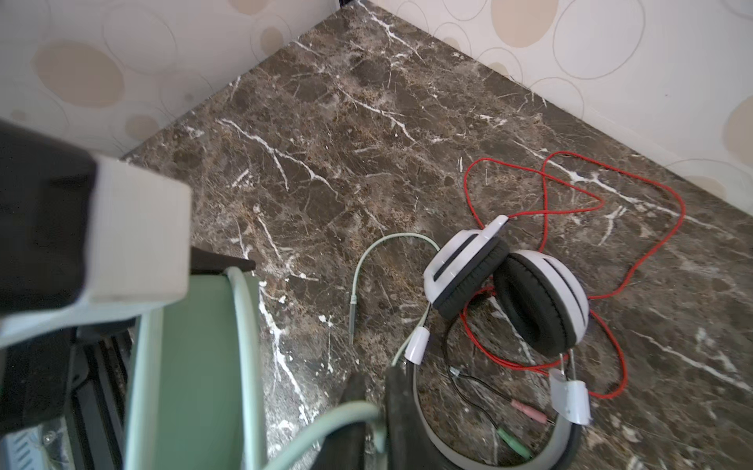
Would swinging the camera left bring the pink plug closer to the middle of the image?
no

Is the strip of image to the left of the white-and-black headset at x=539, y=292 narrower than the strip to its right?
no

If the white-and-black headset were pushed directly away from the centre of the photo, which way would it move in the image, left or right?
right

If the image is read out row by row starting from the top, is the white-and-black headset reached before the pink plug?
yes

